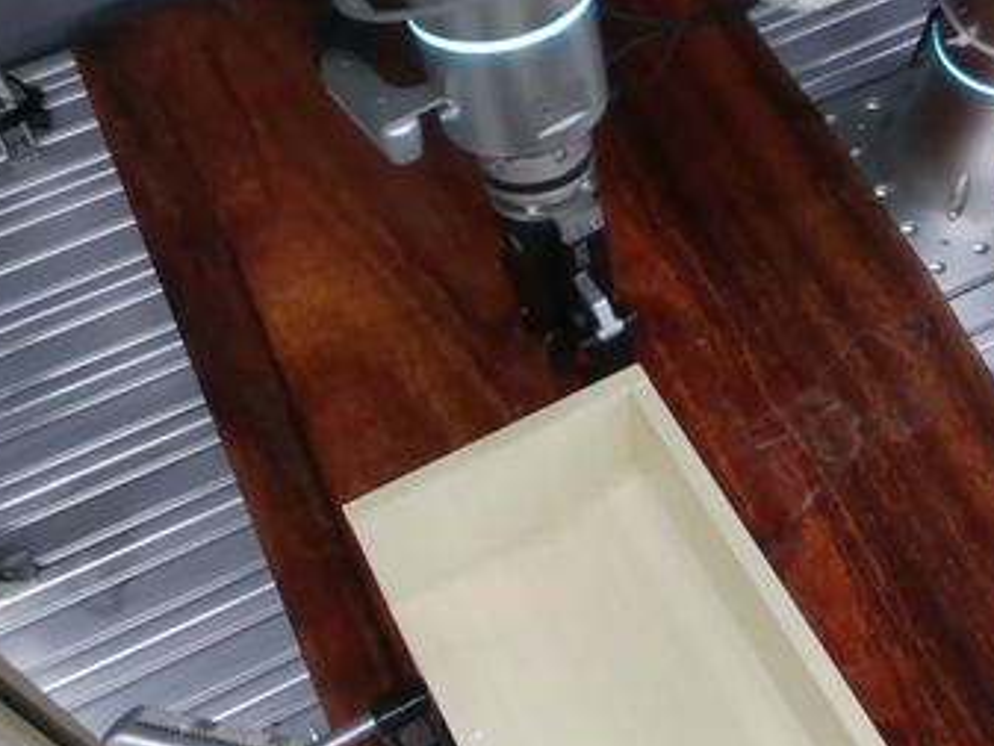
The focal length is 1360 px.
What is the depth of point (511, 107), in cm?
72.1
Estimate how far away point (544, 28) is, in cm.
69.4
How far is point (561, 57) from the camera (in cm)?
71.5
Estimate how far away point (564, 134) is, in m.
0.74
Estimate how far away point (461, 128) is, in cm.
74.4
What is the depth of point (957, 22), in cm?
105.6
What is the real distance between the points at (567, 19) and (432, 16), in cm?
6.9
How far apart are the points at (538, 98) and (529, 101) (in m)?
0.005
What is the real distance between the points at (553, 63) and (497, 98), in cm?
3.5
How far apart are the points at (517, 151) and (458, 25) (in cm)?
8.2
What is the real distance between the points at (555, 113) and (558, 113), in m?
0.002
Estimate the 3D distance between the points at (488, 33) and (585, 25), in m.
0.07
